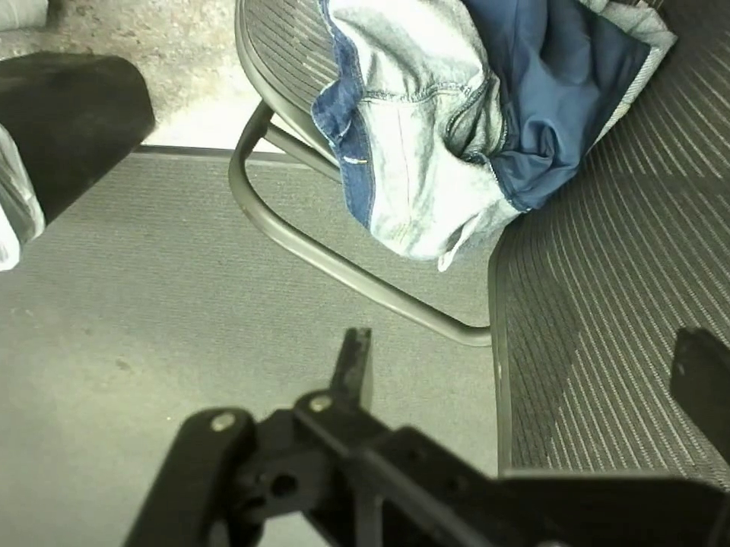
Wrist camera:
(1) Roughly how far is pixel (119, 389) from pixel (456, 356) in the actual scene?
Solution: roughly 1.28 meters
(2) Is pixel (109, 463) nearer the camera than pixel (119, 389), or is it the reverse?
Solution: pixel (119, 389)
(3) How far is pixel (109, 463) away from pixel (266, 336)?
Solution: roughly 1.19 meters
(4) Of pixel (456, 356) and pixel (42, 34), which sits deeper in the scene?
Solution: pixel (456, 356)
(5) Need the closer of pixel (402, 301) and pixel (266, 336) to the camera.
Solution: pixel (402, 301)
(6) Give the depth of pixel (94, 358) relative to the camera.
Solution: roughly 2.05 meters
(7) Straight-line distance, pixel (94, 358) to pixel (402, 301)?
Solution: roughly 1.74 meters
